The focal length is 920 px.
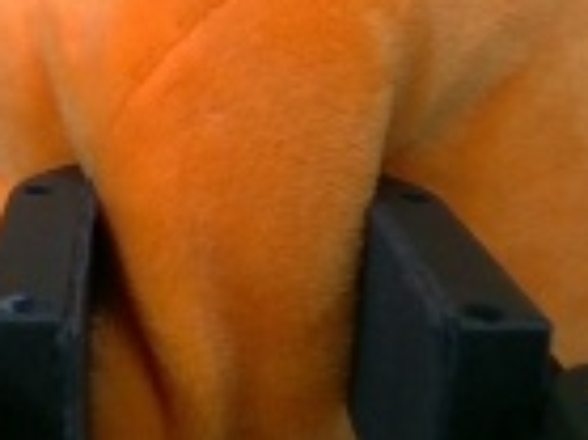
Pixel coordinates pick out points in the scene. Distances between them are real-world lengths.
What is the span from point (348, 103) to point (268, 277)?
0.02m

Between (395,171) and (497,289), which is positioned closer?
(497,289)

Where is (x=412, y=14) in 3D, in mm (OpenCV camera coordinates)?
(11, -19, 90)

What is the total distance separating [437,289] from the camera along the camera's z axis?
7.9 centimetres

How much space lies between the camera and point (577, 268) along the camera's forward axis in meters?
0.11

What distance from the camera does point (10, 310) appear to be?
0.234 ft

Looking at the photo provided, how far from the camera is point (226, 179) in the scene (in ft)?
0.29

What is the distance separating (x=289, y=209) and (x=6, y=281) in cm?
2.9

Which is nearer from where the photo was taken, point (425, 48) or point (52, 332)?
point (52, 332)

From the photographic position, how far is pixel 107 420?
0.09 meters

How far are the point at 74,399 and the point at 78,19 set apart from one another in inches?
2.03

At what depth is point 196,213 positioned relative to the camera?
0.09m

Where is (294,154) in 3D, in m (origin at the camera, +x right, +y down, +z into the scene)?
(0.000, -0.006, 0.089)

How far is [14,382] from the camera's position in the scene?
2.79 inches

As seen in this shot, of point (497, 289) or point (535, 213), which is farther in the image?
point (535, 213)

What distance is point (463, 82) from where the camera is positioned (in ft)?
0.32

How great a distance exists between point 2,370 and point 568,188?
64 mm

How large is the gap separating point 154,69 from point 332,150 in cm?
2.1

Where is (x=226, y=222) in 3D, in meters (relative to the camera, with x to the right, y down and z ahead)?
(-0.007, 0.000, 0.089)

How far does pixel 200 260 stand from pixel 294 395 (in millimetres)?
19

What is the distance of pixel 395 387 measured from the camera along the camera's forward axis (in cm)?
8.5
